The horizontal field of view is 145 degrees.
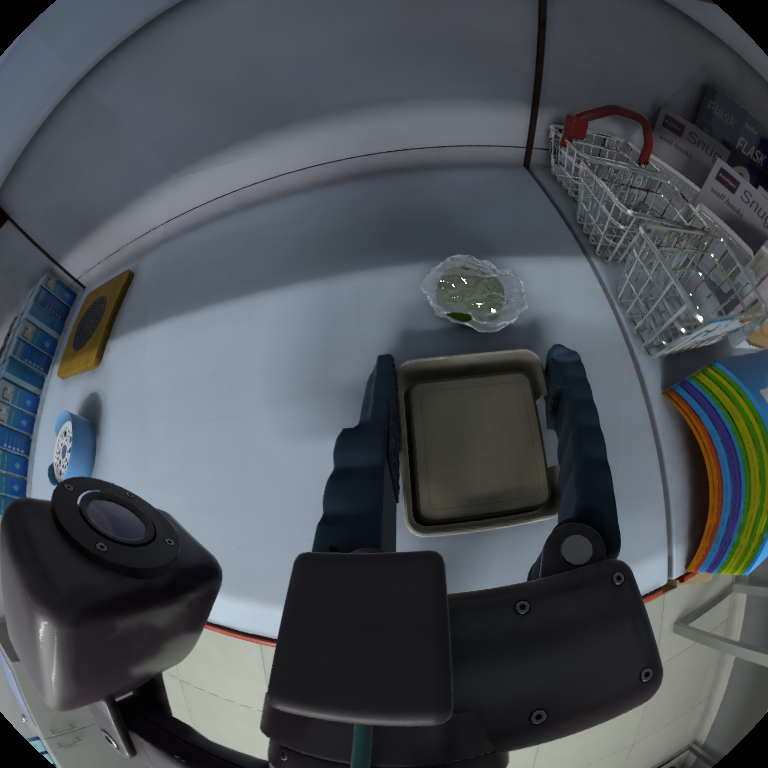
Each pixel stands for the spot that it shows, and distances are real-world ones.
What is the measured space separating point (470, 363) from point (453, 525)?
0.332 feet

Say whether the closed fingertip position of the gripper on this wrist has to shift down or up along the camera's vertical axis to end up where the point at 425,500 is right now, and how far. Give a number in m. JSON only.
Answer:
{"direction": "down", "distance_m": 0.071}

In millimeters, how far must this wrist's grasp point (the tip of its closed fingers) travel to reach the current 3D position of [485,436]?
71

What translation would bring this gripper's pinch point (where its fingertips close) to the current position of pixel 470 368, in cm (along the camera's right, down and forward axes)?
(4.8, -0.5, -0.9)

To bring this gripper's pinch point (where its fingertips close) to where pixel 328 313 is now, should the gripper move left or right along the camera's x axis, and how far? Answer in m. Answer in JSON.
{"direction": "left", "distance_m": 0.059}

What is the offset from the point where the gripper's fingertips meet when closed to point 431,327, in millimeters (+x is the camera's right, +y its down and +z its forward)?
(30, -41, 42)

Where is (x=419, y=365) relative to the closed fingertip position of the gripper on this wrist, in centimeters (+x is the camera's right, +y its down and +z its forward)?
(1.3, -0.6, -1.7)

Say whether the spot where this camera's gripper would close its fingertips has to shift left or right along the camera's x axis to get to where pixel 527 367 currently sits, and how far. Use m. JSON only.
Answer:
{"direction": "right", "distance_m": 0.087}

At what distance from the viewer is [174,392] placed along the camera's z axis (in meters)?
0.26

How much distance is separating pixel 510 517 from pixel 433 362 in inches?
4.23

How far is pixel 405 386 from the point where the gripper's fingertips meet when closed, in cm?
1.1

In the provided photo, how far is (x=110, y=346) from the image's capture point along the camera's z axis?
0.32 metres

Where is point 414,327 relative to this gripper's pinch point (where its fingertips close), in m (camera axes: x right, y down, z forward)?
(0.016, -0.042, 0.044)

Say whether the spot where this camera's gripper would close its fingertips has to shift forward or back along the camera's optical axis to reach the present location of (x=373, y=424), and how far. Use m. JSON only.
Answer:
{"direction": "back", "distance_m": 0.070}

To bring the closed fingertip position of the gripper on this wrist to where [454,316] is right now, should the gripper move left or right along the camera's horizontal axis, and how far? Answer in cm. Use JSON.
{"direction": "right", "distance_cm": 4.7}

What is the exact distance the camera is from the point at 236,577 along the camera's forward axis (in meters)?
0.19

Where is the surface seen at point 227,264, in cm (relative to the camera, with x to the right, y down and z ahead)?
(-19.4, -14.8, 32.3)

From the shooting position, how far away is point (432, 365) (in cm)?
18.8

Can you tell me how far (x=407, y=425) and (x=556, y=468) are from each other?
0.10 meters

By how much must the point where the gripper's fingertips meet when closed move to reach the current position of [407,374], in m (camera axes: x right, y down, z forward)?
(0.006, -0.001, -0.008)
